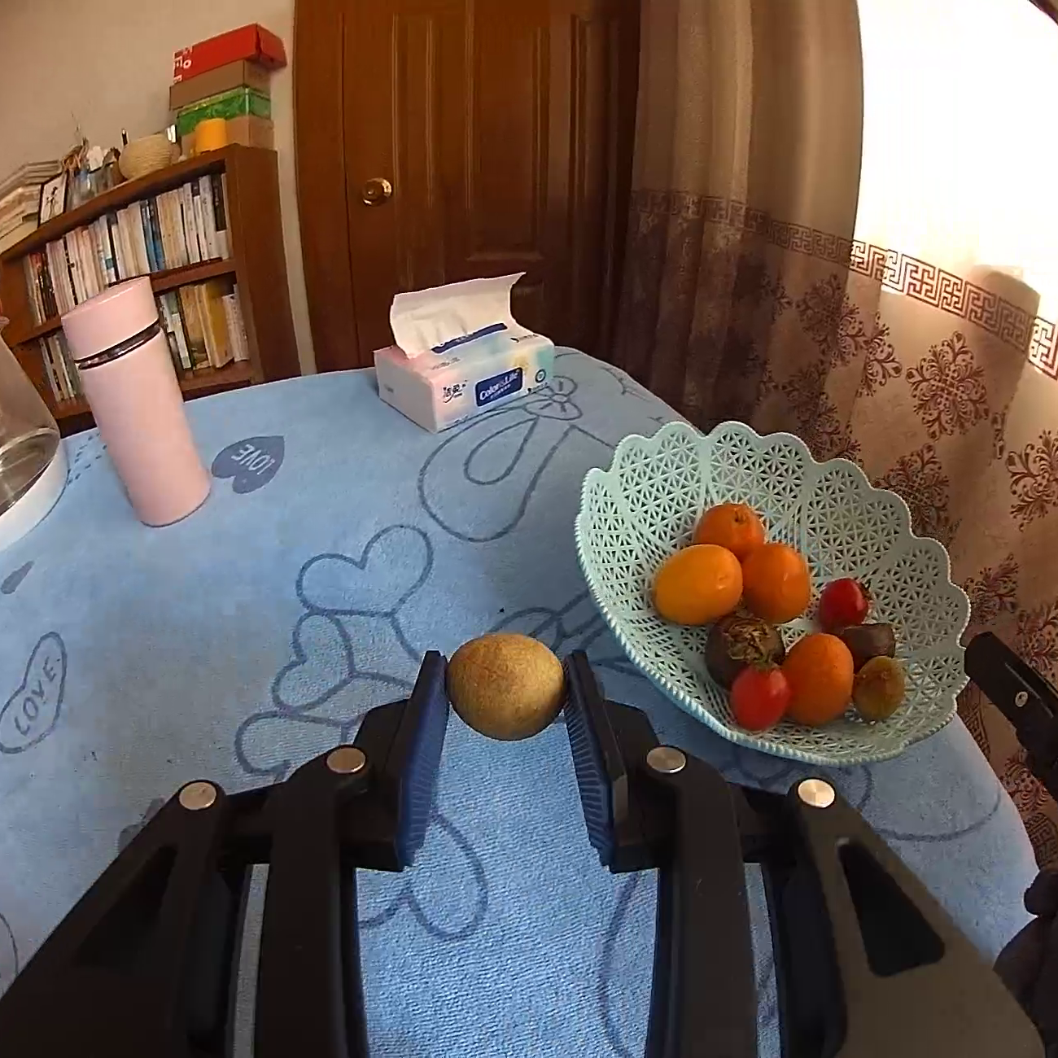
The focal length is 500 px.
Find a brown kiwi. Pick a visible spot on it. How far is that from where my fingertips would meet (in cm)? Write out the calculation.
Where the fingertips would meet: pixel (504, 667), depth ≈ 13.1 cm
Brown kiwi: pixel (504, 686), depth ≈ 10.7 cm
Forward = object depth - fingertip depth = 10.7 - 13.1 = -2.4 cm
Right of the fingertips ≈ 0.0 cm
Down from the fingertips ≈ -0.2 cm
Total distance = sqrt(forward^2 + right^2 + down^2) = sqrt((-2.4)^2 + 0.0^2 + (-0.2)^2) = 2.4 cm
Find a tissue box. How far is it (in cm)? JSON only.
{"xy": [466, 383], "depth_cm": 36.6}
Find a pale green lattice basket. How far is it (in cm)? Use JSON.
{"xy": [682, 465], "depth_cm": 28.1}
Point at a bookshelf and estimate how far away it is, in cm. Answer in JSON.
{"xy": [128, 237], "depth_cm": 78.1}
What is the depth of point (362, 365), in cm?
124.5
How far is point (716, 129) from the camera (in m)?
0.57
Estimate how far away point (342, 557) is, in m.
0.27
